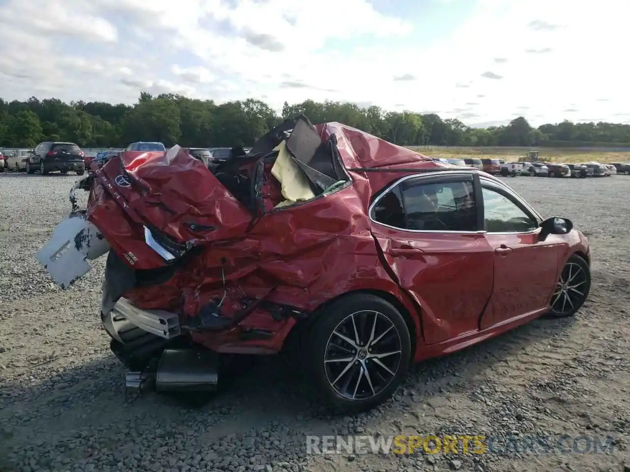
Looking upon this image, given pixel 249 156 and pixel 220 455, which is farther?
pixel 249 156

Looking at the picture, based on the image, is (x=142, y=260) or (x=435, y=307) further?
(x=435, y=307)

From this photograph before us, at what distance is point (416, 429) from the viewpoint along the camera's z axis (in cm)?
335

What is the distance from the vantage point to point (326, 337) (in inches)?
128

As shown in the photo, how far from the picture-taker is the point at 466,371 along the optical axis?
414 cm

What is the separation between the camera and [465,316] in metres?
4.05

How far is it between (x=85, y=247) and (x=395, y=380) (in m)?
2.25

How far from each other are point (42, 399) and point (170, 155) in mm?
1990

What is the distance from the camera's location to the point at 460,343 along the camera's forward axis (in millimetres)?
4051

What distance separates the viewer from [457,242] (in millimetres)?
3982

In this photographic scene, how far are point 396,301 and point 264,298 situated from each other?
3.13 feet

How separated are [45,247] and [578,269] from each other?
16.0 feet

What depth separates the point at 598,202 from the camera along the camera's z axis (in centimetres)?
1883

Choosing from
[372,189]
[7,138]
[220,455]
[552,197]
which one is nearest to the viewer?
[220,455]

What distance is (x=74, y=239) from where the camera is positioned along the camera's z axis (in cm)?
328

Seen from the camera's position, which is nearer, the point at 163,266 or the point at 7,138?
the point at 163,266

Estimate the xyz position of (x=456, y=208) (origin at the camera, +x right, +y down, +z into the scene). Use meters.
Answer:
(1.16, -0.22, 4.18)

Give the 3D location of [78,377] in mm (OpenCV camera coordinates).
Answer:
(-1859, 1112, 4031)

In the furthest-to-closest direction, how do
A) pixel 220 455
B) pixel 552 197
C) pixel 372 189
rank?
pixel 552 197, pixel 372 189, pixel 220 455

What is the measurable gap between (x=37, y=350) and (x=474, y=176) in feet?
13.4

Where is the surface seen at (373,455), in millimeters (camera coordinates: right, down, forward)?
(351, 1322, 3086)

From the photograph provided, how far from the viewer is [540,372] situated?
411 centimetres

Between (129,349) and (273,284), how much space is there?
127cm
